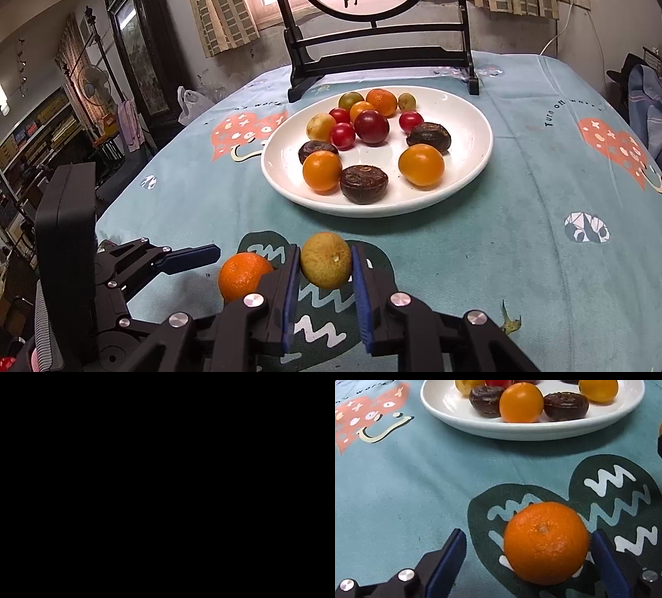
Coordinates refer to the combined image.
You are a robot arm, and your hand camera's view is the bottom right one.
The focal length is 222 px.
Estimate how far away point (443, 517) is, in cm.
14.6
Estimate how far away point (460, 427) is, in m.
0.17
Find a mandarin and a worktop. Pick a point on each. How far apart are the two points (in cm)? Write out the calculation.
Mandarin: at (546, 543), depth ≈ 10.1 cm
Worktop: at (366, 498), depth ≈ 15.6 cm
Offset in the image plane ≈ 15.1 cm
Depth offset = 15.6 - 10.1 = 5.5 cm
Total distance = sqrt(offset in the image plane^2 + depth offset^2) = sqrt(15.1^2 + 5.5^2) = 16.1 cm
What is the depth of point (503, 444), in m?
0.19
